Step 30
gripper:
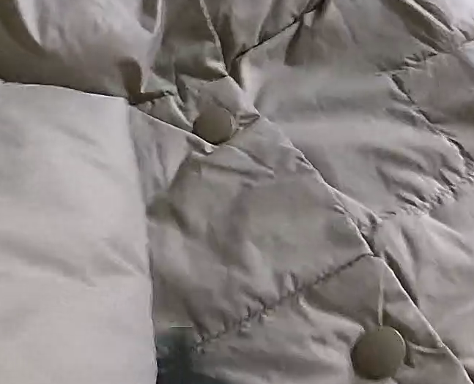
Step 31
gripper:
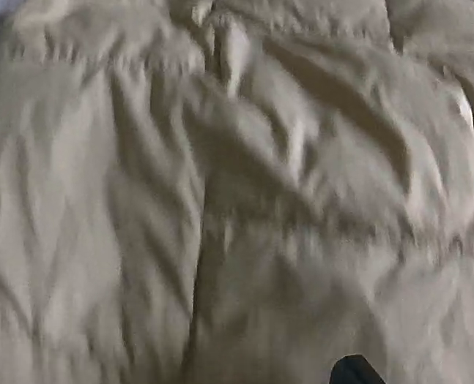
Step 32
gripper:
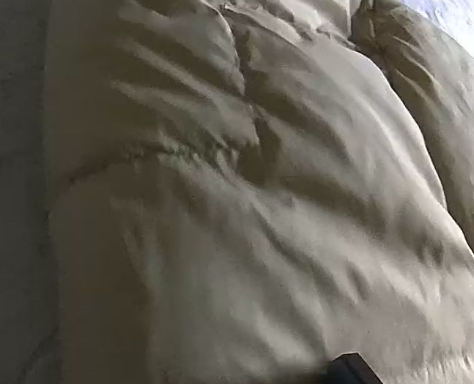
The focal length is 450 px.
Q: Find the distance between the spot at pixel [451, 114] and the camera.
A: 16.7 centimeters.
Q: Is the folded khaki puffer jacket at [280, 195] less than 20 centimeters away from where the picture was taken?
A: Yes.
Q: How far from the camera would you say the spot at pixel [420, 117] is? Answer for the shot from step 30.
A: 18.2 centimeters.
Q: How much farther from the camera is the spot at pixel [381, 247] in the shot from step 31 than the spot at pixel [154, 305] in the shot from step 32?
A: 3.4 centimeters.
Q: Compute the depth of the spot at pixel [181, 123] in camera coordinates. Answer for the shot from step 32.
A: 12.8 centimeters.
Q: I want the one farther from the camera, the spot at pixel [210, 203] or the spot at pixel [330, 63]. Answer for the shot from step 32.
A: The spot at pixel [330, 63].
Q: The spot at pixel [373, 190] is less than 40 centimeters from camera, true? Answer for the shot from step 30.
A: Yes.
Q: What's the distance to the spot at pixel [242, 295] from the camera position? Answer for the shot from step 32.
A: 11.6 centimeters.
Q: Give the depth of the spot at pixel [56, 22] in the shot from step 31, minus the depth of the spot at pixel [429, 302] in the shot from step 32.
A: 6.1 centimeters.
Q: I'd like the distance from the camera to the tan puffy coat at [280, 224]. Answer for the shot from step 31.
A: 15.4 centimeters.
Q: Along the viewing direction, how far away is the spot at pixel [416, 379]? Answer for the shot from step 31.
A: 12.8 centimeters.
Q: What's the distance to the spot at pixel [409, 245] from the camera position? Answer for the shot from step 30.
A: 14.6 centimeters.
